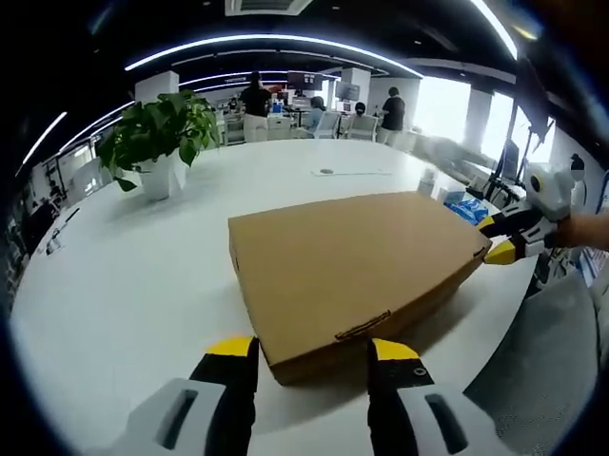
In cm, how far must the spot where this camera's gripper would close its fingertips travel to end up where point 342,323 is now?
2.7

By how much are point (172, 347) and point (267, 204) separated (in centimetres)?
32.2

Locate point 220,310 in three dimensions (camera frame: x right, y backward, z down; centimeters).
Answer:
(-11.2, -21.4, 7.5)

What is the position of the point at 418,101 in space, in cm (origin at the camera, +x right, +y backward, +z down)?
(263.2, -352.8, -370.0)

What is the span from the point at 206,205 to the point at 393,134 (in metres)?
3.299

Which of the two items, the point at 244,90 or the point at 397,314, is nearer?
the point at 397,314

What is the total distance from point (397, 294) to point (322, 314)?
5.3 centimetres

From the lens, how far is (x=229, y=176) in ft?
1.762

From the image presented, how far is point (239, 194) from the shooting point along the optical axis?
44.4cm

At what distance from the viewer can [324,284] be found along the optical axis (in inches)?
5.04

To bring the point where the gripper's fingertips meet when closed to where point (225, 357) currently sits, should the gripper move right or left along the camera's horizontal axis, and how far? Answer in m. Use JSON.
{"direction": "left", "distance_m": 0.041}

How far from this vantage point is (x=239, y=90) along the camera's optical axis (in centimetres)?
449.8

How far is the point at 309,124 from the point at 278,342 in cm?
296.3

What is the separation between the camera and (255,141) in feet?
7.848

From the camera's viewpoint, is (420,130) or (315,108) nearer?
(315,108)

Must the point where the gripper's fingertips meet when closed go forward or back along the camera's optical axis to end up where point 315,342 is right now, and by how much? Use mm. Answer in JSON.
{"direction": "back", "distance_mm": 28}

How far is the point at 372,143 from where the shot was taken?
1.101 m

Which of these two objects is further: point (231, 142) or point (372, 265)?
point (231, 142)

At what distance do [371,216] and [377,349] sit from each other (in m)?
0.138

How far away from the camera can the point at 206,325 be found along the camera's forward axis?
19.5cm

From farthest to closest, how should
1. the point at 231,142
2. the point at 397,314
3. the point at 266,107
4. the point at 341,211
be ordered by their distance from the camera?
the point at 231,142, the point at 266,107, the point at 341,211, the point at 397,314

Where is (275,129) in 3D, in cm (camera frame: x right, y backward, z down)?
(-55.9, -252.6, -172.3)

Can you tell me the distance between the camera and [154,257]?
0.266 m

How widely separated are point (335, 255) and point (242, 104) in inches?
113.33

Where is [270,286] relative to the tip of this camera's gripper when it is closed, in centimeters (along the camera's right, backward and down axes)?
(-2.5, -0.1, -2.6)

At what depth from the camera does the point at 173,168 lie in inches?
15.80

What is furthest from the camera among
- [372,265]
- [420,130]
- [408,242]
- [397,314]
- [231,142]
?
[420,130]
